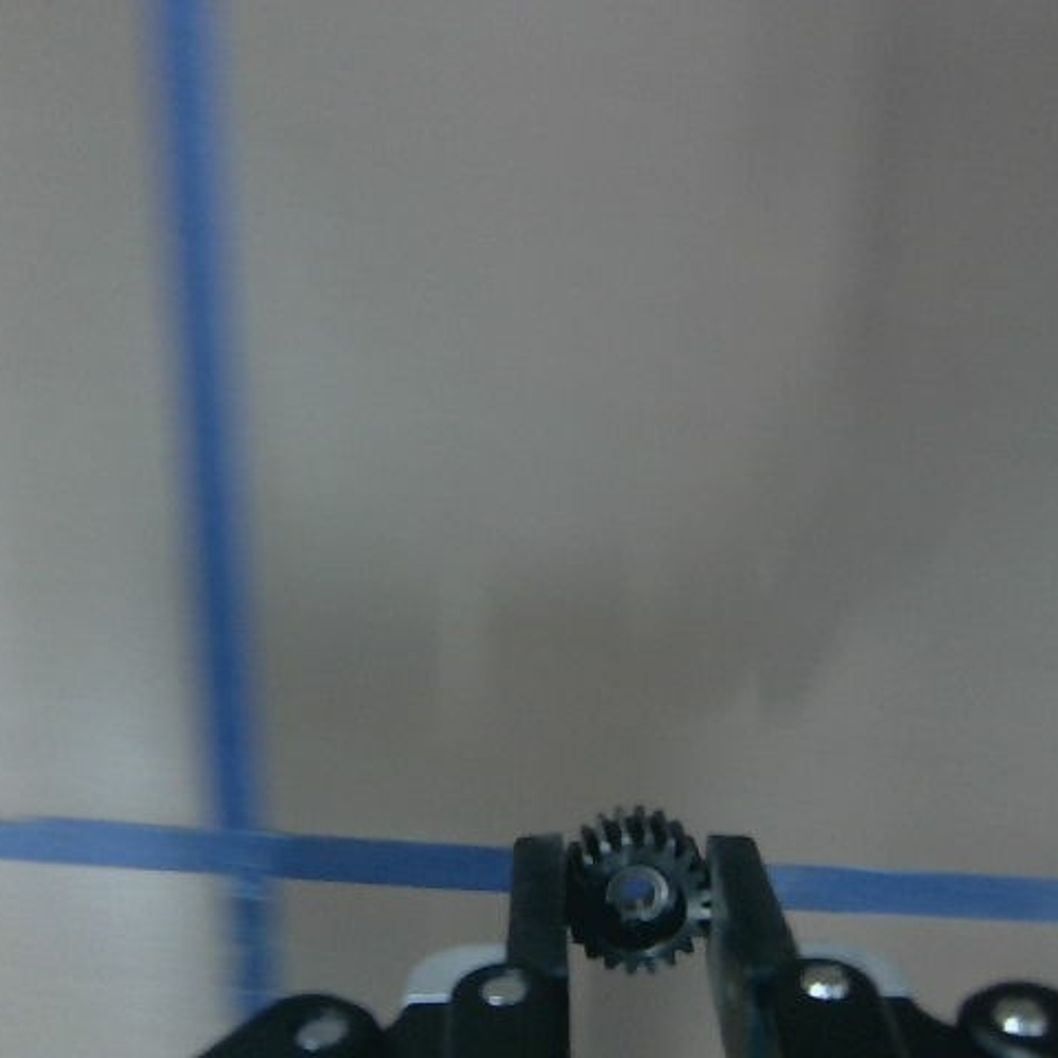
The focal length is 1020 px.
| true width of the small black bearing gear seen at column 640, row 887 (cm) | 1.9 |
